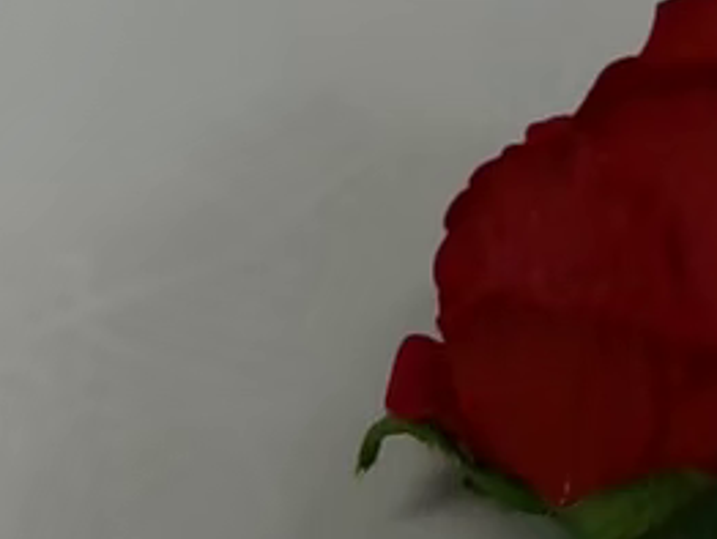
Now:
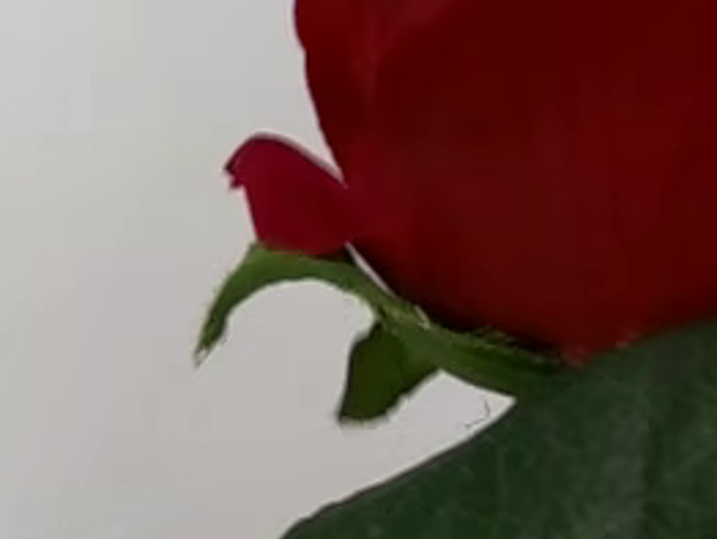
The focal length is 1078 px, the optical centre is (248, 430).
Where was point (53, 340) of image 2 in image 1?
[173, 35]
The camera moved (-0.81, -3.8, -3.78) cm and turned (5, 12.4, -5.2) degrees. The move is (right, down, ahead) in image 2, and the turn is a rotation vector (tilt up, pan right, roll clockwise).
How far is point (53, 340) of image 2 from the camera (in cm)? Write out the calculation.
Match in image 1: (173, 35)
Lens distortion: small
With the camera's turn undone = (173, 35) rotated by (-5, -12.4, 5.2) degrees = (-30, 111)
Disparity in y = 111 − 340 = -229 px
Pixels from centre = 111 − 430 = -319 px
Depth = (focal length × move down − pixels from centre × move ahead) / disparity = (1078 × (-3.8) − (-319) × (-3.78)) / (-229) = (-4096.4 − 1205.82) / (-229) = -5302.22 / (-229) = 23.2 cm
